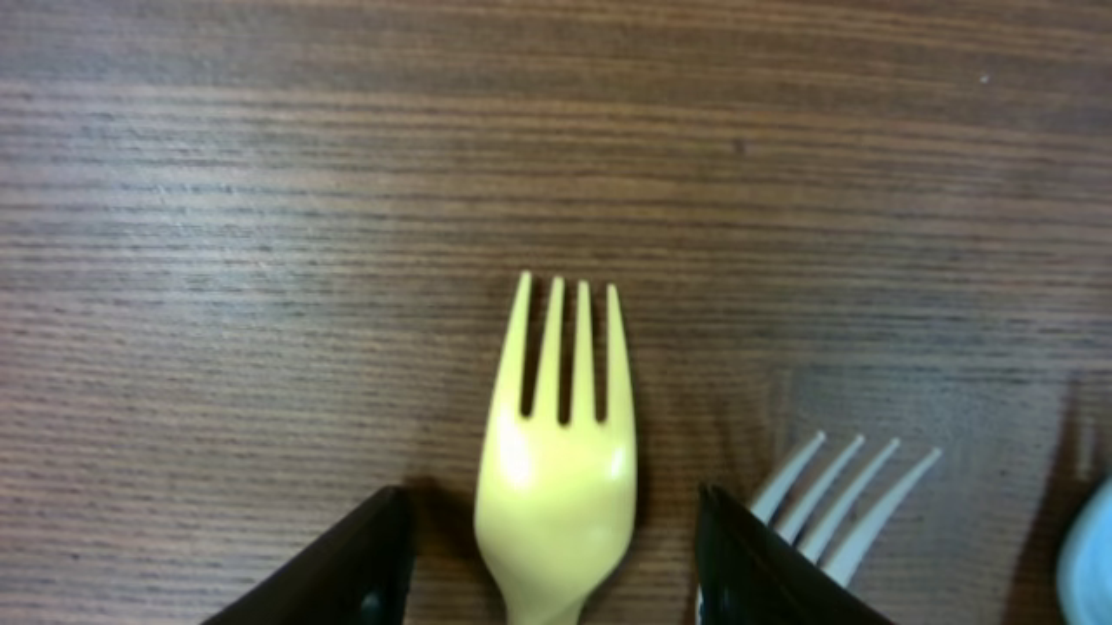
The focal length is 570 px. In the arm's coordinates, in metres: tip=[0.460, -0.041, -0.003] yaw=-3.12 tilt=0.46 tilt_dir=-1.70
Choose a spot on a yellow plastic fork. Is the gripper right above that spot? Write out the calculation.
Yellow plastic fork: at (558, 469)
Where the gripper would land: (551, 513)
Gap right in the picture: about 0.001 m
Gap up in the picture: about 0.008 m
Picture right, in the arm's axes = (cos(yaw), sin(yaw)) = (cos(-3.12), sin(-3.12)) = (-1.000, -0.022)
Picture up, in the arm's axes = (-sin(yaw), cos(yaw)) = (0.022, -1.000)
Move = gap right * picture right + gap up * picture up = 0.001 * (-1.000, -0.022) + 0.008 * (0.022, -1.000) = (-0.001, -0.008) m
New position = tip + move = (0.460, -0.041) + (-0.001, -0.008) = (0.459, -0.049) m
Distance to move = sqrt((-0.001)^2 + (-0.008)^2) = 0.008 m
Lined up (within 0.02 m)? 0.008 < 0.02, so yes
